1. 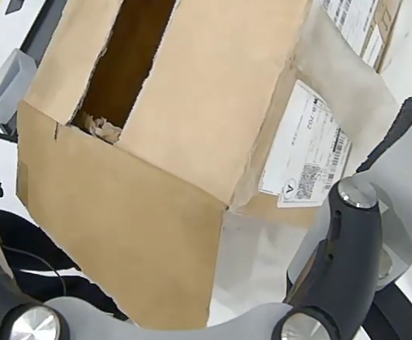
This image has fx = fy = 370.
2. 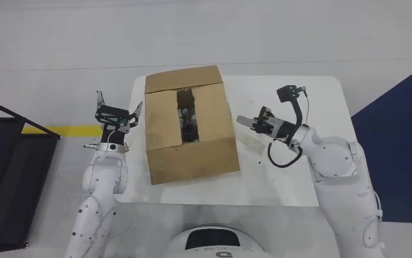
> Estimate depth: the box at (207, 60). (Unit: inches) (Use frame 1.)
10.1
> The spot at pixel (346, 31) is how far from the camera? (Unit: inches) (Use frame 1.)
10.5
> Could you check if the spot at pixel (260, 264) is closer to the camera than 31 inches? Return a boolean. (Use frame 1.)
True
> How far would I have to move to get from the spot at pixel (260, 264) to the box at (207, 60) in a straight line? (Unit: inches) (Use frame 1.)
8.4
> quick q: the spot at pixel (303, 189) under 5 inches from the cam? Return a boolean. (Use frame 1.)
False
